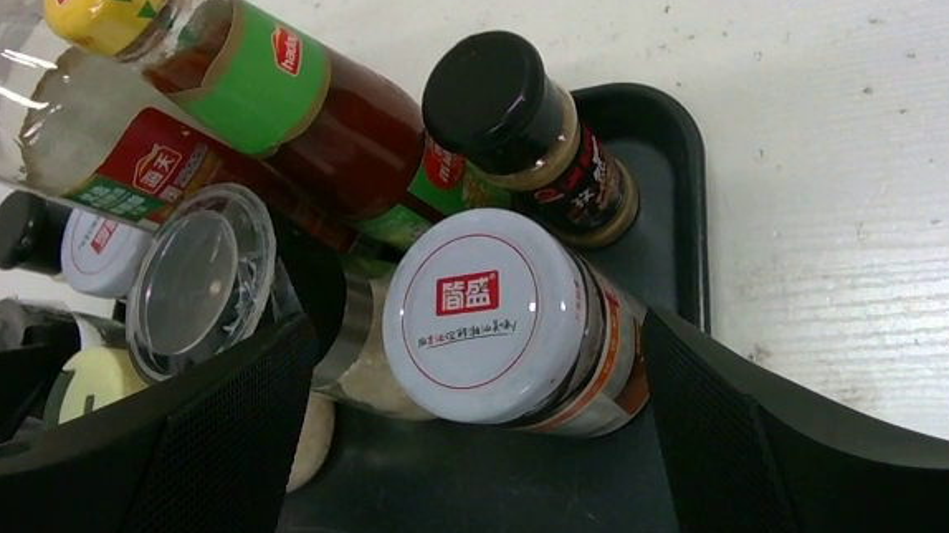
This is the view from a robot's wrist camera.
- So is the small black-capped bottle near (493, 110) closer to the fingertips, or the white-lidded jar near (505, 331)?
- The white-lidded jar
